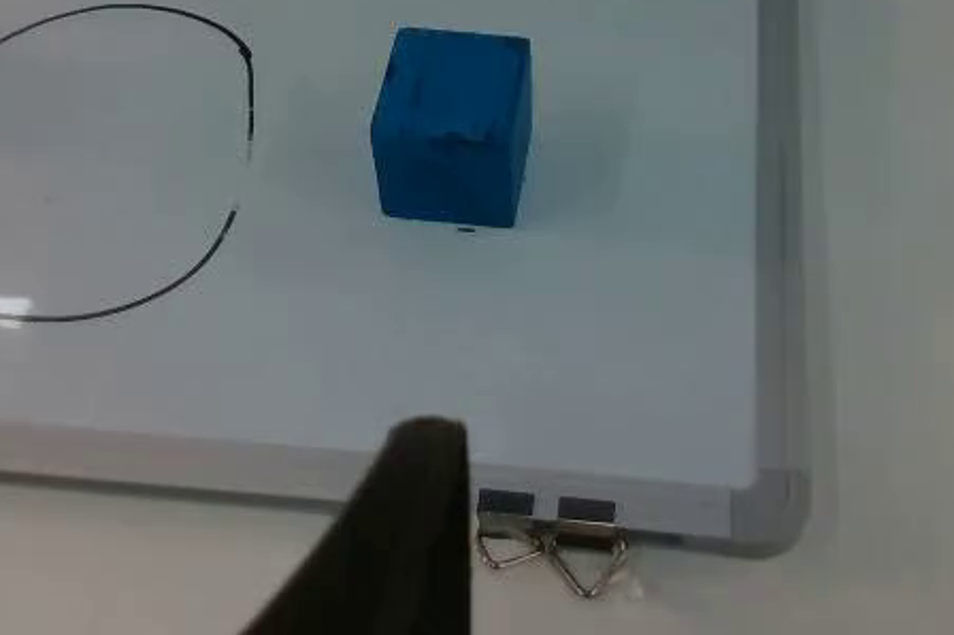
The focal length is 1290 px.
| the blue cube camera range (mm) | 433 |
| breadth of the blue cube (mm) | 55 |
